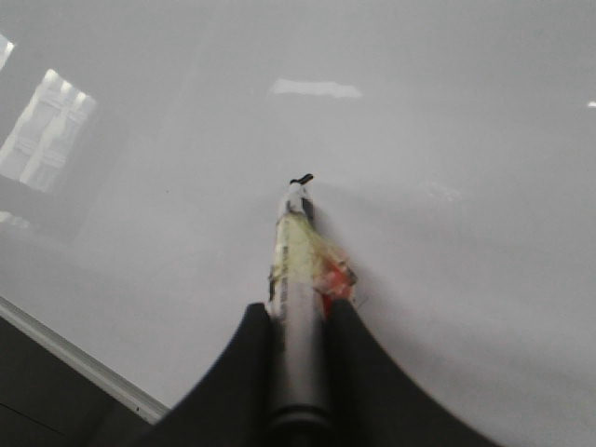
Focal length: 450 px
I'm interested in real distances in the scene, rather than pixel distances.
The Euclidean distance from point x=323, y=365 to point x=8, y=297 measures 14.9 in.
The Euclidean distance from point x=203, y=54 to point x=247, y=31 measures 1.2 in.
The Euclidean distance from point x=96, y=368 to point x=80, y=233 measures 4.0 in.
